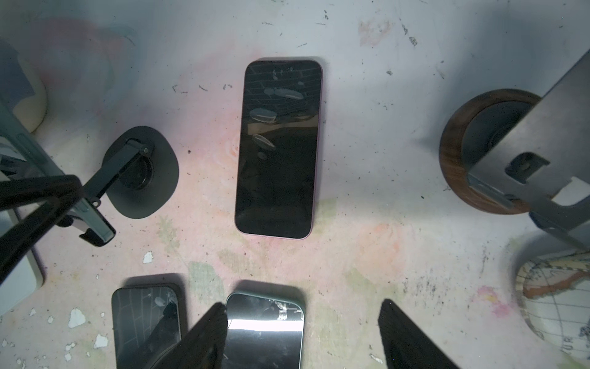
dist the pink phone located at (277,149) to the dark phone located at (143,319) - 19 cm
the green phone located at (265,329) → the wooden stand located at (460,152) length - 21 cm
the bench located at (383,229) depth - 18 cm
the pink phone located at (277,149) depth from viewpoint - 18 cm
the black stand located at (140,182) distance to camera - 20 cm
